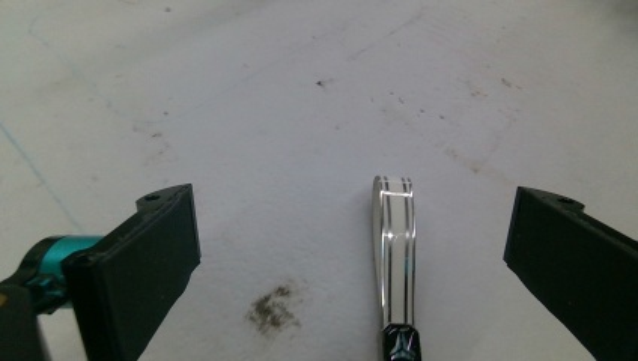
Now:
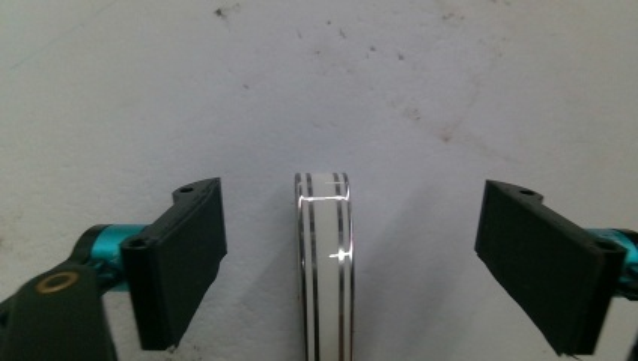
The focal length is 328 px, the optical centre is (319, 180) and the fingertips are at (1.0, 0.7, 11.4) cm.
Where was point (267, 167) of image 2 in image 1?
[351, 179]
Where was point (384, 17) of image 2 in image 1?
[430, 92]
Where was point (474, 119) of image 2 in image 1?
[496, 159]
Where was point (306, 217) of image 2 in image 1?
[385, 205]
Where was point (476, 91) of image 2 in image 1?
[497, 142]
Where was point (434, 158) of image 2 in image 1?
[467, 183]
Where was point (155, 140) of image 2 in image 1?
[278, 155]
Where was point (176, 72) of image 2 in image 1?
[292, 116]
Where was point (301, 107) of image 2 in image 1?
[374, 143]
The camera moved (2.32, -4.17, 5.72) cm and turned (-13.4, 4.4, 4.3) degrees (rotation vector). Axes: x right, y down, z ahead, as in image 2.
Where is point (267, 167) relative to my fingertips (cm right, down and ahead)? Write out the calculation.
In image 1: (351, 179)
Lens distortion: small
Corrected for the turn = (351, 179) rotated by (13.4, -4.4, -4.3) degrees = (323, 99)
Disparity in y = 99 − 167 = -68 px
Pixels from centre = 99 − 180 = -81 px
Depth = (focal length × move down − pixels from centre × move ahead) / disparity = (328 × (-4.17) − (-81) × 5.72) / (-68) = (-1367.76 − (-463.32)) / (-68) = -904.44 / (-68) = 13.3 cm
Right of the camera = (x − centre x) × depth / focal length = (267 − 319) × 13.3 / 328 = -2.1 cm
Down from the camera = (y − centre y) × depth / focal length = (167 − 180) × 13.3 / 328 = -0.5 cm
Offset = (right, down, depth) − fingertips = (-2.1, -0.5, 13.3) − (1.0, 0.7, 11.4) = (-3.1, -1.2, 1.9) cm
Between the fingers? no
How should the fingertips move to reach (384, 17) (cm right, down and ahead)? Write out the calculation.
In image 1: (430, 92)
Lens distortion: small
Corrected for the turn = (430, 92) rotated by (13.4, -4.4, -4.3) degrees = (402, -2)
Disparity in y = -2 − 17 = -19 px
Pixels from centre = -2 − 180 = -182 px
Depth = (focal length × move down − pixels from centre × move ahead) / disparity = (328 × (-4.17) − (-182) × 5.72) / (-19) = (-1367.76 − (-1041.04)) / (-19) = -326.72 / (-19) = 17.2 cm
Right of the camera = (x − centre x) × depth / focal length = (384 − 319) × 17.2 / 328 = 3.4 cm
Down from the camera = (y − centre y) × depth / focal length = (17 − 180) × 17.2 / 328 = -8.5 cm
Offset = (right, down, depth) − fingertips = (3.4, -8.5, 17.2) − (1.0, 0.7, 11.4) = (2.4, -9.2, 5.8) cm
Between the fingers? no
